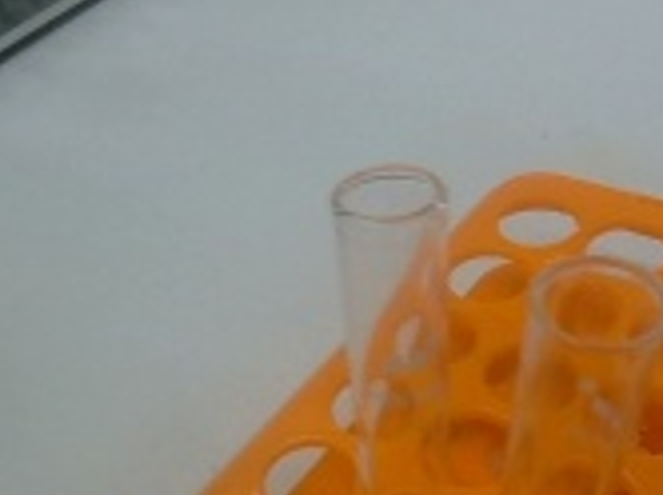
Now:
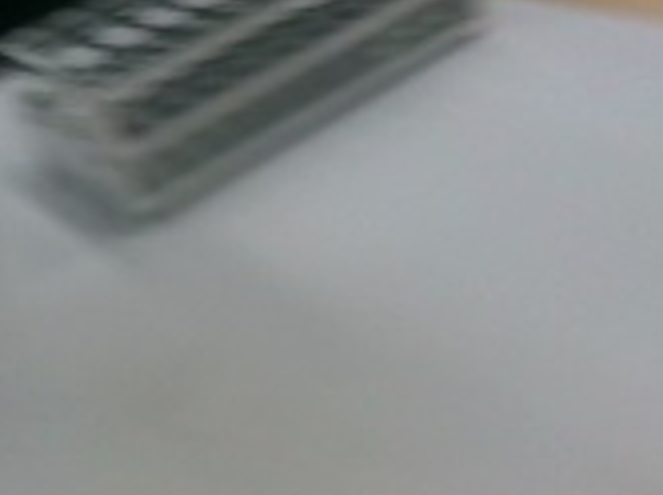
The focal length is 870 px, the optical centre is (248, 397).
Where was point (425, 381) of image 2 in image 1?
[68, 302]
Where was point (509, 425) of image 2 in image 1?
[144, 332]
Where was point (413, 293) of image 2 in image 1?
[67, 219]
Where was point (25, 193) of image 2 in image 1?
out of view
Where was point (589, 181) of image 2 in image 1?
[248, 91]
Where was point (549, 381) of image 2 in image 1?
[187, 285]
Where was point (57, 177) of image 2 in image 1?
out of view
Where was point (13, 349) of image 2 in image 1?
out of view
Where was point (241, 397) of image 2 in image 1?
out of view
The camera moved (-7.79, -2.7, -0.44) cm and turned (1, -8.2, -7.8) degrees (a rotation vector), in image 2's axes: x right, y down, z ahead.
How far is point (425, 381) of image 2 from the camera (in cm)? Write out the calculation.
In image 1: (68, 302)
Lens distortion: small
With the camera's turn undone = (68, 302) rotated by (-1, 8.2, 7.8) degrees = (208, 304)
Disparity in x = 208 - 425 = -217 px
Pixels from centre = 208 - 248 = -40 px
Depth = (focal length * move right - pixels from centre * move ahead) / disparity = (870 * (-7.79) - (-40) * (-0.44)) / (-217) = (-6777.3 - 17.6) / (-217) = -6794.9 / (-217) = 31.3 cm
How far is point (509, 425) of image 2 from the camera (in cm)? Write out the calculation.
In image 1: (144, 332)
Lens distortion: small
With the camera's turn undone = (144, 332) rotated by (-1, 8.2, 7.8) degrees = (277, 343)
Disparity in x = 277 - 509 = -232 px
Pixels from centre = 277 - 248 = 29 px
Depth = (focal length * move right - pixels from centre * move ahead) / disparity = (870 * (-7.79) - 29 * (-0.44)) / (-232) = (-6777.3 - (-12.76)) / (-232) = -6764.54 / (-232) = 29.2 cm
